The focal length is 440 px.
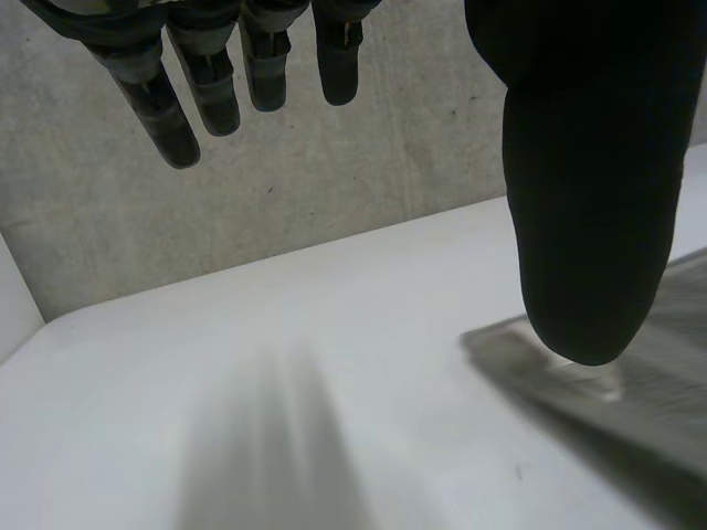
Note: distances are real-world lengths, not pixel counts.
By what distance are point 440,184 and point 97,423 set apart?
0.573 m

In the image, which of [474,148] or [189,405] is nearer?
[189,405]

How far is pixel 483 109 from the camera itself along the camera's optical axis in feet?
2.282

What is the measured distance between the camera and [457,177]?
718 mm

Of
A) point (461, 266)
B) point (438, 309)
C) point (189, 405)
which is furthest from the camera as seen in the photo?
point (461, 266)

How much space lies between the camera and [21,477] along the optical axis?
0.286 metres

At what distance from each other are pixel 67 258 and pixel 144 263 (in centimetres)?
10.0

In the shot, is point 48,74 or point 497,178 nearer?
point 48,74

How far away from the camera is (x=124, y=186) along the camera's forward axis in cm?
59.9

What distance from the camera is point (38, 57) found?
53.4 centimetres

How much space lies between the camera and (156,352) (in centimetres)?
43.2

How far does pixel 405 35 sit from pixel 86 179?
495mm

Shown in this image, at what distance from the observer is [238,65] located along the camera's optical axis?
1.929 feet

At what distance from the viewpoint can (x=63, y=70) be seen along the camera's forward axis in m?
0.544

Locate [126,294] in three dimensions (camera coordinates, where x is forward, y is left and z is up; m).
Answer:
(0.637, 0.337, -0.038)

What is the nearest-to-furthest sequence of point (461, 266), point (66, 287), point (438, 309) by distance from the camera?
point (438, 309) → point (461, 266) → point (66, 287)

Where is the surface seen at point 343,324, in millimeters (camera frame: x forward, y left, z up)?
(424, 11, -54)

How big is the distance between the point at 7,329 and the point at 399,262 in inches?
19.12

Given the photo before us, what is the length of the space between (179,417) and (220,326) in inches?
6.34

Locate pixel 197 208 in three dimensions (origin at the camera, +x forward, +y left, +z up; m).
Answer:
(0.631, 0.229, 0.088)

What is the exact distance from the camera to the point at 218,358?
1.322 ft

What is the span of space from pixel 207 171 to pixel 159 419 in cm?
39.7

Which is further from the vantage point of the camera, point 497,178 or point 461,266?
point 497,178
